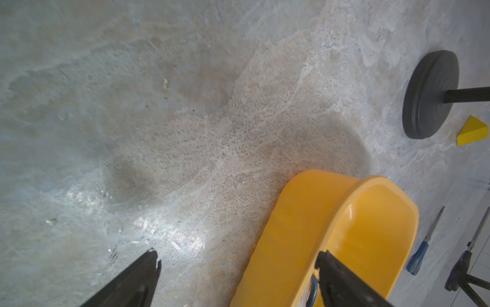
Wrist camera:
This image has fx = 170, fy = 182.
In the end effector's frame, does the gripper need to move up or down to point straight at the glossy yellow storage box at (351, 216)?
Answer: down
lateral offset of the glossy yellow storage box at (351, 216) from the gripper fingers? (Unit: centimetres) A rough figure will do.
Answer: right 15 cm
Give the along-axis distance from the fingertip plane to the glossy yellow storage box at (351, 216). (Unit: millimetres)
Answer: approx. 106 mm
